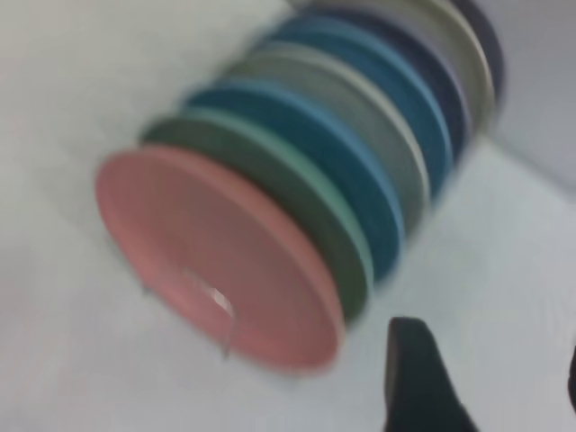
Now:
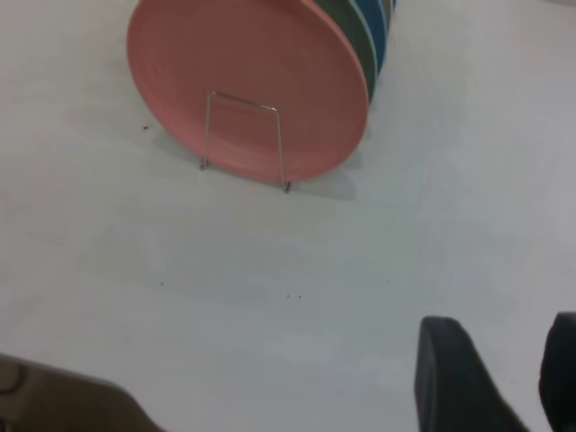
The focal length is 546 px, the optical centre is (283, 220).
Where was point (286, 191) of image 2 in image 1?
[225, 357]
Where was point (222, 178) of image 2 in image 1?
[161, 313]
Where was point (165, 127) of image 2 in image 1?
[117, 239]
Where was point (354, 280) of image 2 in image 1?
out of view
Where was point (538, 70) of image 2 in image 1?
[553, 298]
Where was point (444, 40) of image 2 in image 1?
[469, 222]
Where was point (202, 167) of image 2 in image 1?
[143, 291]
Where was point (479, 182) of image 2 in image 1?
hidden
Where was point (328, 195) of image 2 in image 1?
[268, 378]
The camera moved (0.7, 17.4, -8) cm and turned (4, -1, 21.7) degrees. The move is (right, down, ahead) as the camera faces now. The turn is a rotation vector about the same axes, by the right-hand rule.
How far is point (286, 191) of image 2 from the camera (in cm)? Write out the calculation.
Match in image 1: (225, 357)
Lens distortion: small
Corrected for the turn = (225, 357) rotated by (-4, 1, -21.7) degrees = (296, 408)
Shift in y = 408 - 191 = 217 px
Pixels from centre = 408 - 220 = 188 px
Depth = (focal length * move down - pixels from centre * move ahead) / shift = (546 * 17.4 - 188 * (-8)) / 217 = (9500.4 - (-1504)) / 217 = 11004.4 / 217 = 50.7 cm
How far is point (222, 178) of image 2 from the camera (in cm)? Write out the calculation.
Match in image 1: (161, 313)
Lens distortion: small
Corrected for the turn = (161, 313) rotated by (-4, 1, -21.7) degrees = (220, 389)
Shift in y = 389 - 178 = 211 px
Pixels from centre = 389 - 220 = 169 px
Depth = (focal length * move down - pixels from centre * move ahead) / shift = (546 * 17.4 - 169 * (-8)) / 211 = (9500.4 - (-1352)) / 211 = 10852.4 / 211 = 51.4 cm
